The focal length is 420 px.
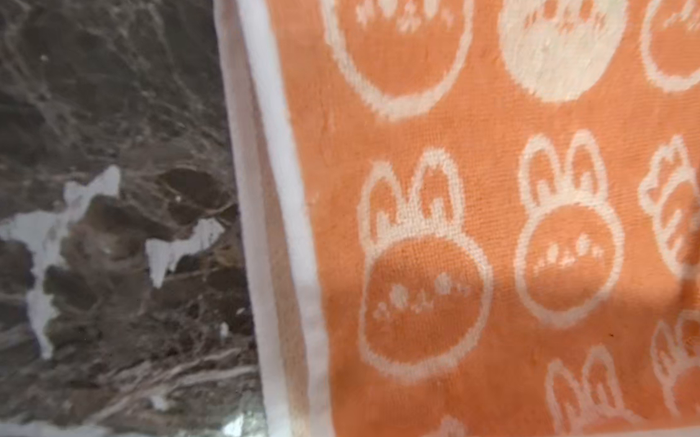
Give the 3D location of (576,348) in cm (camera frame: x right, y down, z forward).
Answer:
(8.7, 4.7, 14.6)

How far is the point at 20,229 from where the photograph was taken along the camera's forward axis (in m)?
0.113

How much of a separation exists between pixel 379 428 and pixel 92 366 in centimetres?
7.9

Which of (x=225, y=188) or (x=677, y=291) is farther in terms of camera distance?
(x=677, y=291)

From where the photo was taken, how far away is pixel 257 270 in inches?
4.85

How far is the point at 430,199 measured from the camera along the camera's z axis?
0.129 m

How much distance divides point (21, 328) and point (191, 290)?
0.119 ft

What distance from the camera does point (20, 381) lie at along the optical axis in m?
0.115

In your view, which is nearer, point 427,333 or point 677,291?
point 427,333

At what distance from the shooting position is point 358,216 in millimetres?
124

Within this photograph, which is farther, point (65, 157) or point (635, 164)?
point (635, 164)

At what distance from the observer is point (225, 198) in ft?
0.400

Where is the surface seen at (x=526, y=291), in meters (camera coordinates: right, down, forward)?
(0.063, 0.025, 0.140)

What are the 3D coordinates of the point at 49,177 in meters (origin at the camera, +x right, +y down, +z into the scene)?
(-0.068, -0.008, 0.114)

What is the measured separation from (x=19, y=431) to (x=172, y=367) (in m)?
0.034

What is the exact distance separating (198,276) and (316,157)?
0.044 meters

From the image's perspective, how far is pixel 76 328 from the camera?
0.117 metres

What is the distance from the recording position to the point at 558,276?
0.142 meters

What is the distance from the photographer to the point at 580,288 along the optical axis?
5.69 inches

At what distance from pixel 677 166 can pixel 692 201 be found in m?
0.017

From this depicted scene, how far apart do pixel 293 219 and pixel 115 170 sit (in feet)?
0.142
